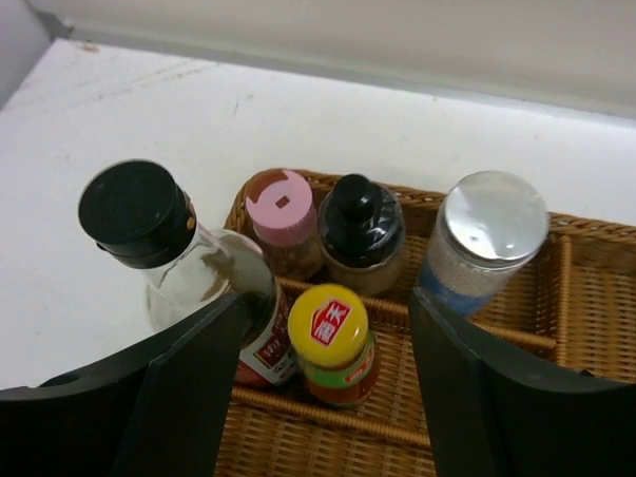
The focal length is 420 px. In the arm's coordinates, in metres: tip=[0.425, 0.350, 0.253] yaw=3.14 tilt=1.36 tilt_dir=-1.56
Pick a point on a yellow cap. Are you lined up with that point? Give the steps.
Yellow cap: pixel (329, 317)
Going straight down, the gripper lands at: (331, 318)
Gap right in the picture ≈ 0.000 m
Gap up in the picture ≈ 0.001 m
Picture right, in the arm's axes = (cos(yaw), sin(yaw)) = (cos(3.14), sin(3.14)) = (-1.000, 0.002)
Picture up, in the arm's axes = (-sin(yaw), cos(yaw)) = (-0.002, -1.000)
Move = gap right × picture right + gap up × picture up = 0.000 × (-1.000, 0.002) + 0.001 × (-0.002, -1.000) = (0.000, -0.001) m
New position = tip + move = (0.425, 0.350) + (0.000, -0.001) = (0.425, 0.349) m
Length of the move = √(0.000² + (-0.001)²) = 0.001 m
Lined up (within 0.02 m)? 0.001 < 0.02, so yes
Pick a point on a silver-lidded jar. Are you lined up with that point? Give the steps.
Silver-lidded jar: pixel (490, 229)
Going straight down, the gripper lands at: (331, 318)
Gap right in the picture ≈ 0.084 m
Gap up in the picture ≈ 0.060 m
Picture right, in the arm's axes = (cos(yaw), sin(yaw)) = (cos(3.14), sin(3.14)) = (-1.000, 0.002)
Picture up, in the arm's axes = (-sin(yaw), cos(yaw)) = (-0.002, -1.000)
Move = gap right × picture right + gap up × picture up = 0.084 × (-1.000, 0.002) + 0.060 × (-0.002, -1.000) = (-0.084, -0.060) m
New position = tip + move = (0.425, 0.350) + (-0.084, -0.060) = (0.341, 0.290) m
Length of the move = √((-0.084)² + (-0.060)²) = 0.103 m
Lined up (within 0.02 m)? 0.103 ≥ 0.02, so no
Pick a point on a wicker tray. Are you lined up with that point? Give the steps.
Wicker tray: pixel (589, 306)
Going straight down, the gripper lands at: (331, 318)
Gap right in the picture ≈ 0.204 m
Gap up in the picture ≈ 0.064 m
Picture right, in the arm's axes = (cos(yaw), sin(yaw)) = (cos(3.14), sin(3.14)) = (-1.000, 0.002)
Picture up, in the arm's axes = (-sin(yaw), cos(yaw)) = (-0.002, -1.000)
Move = gap right × picture right + gap up × picture up = 0.204 × (-1.000, 0.002) + 0.064 × (-0.002, -1.000) = (-0.204, -0.064) m
New position = tip + move = (0.425, 0.350) + (-0.204, -0.064) = (0.221, 0.286) m
Length of the move = √((-0.204)² + (-0.064)²) = 0.214 m
Lined up (within 0.02 m)? 0.214 ≥ 0.02, so no
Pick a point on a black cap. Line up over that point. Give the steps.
Black cap: pixel (137, 215)
Going straight down, the gripper lands at: (331, 318)
Gap right in the picture ≈ -0.055 m
Gap up in the picture ≈ 0.016 m
Picture right, in the arm's axes = (cos(yaw), sin(yaw)) = (cos(3.14), sin(3.14)) = (-1.000, 0.002)
Picture up, in the arm's axes = (-sin(yaw), cos(yaw)) = (-0.002, -1.000)
Move = gap right × picture right + gap up × picture up = -0.055 × (-1.000, 0.002) + 0.016 × (-0.002, -1.000) = (0.055, -0.016) m
New position = tip + move = (0.425, 0.350) + (0.055, -0.016) = (0.480, 0.334) m
Length of the move = √(0.055² + (-0.016)²) = 0.057 m
Lined up before the move (within 0.02 m)? 0.057 ≥ 0.02, so no
